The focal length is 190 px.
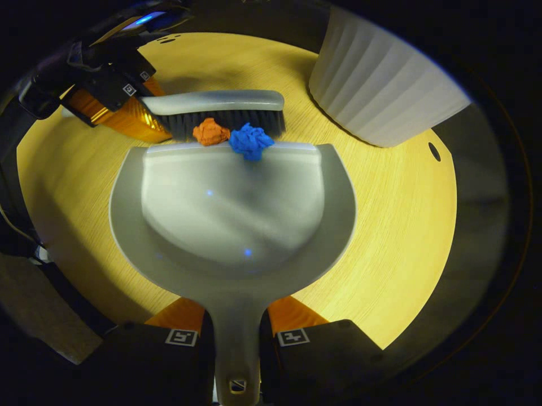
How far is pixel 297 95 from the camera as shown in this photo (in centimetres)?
22.5

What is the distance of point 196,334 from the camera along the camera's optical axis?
0.058 metres

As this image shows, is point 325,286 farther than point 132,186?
Yes

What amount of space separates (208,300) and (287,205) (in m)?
0.114

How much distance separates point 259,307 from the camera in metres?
0.097

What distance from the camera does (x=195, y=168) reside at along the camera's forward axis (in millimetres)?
159

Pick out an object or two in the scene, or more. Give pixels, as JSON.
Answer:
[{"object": "yellow wooden bench", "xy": [399, 236]}]

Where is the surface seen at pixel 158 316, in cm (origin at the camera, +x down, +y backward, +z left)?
(7.7, -7.0, 6.2)

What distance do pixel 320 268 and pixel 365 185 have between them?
141 millimetres

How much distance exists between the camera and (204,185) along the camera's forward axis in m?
0.158

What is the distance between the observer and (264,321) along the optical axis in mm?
83

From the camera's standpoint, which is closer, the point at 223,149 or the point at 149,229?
the point at 149,229

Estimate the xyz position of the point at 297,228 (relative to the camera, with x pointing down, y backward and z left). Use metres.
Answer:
(0.026, -0.164, -0.025)

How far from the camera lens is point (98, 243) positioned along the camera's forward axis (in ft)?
0.443

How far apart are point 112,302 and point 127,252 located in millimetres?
133

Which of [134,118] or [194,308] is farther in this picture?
[134,118]

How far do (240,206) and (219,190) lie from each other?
0.026 metres

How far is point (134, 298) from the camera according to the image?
0.131m
